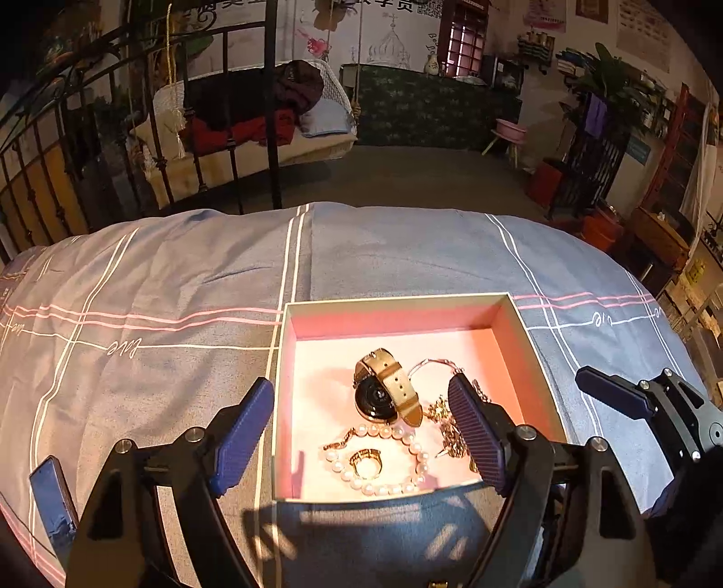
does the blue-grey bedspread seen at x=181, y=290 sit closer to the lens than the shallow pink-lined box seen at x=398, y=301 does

nope

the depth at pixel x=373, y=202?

I'd estimate 145.0 centimetres.

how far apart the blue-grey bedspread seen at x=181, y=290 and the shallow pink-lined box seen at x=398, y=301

That's roughly 25.5 centimetres.

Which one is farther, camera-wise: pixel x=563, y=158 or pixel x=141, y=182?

Pixel x=563, y=158 is deeper.

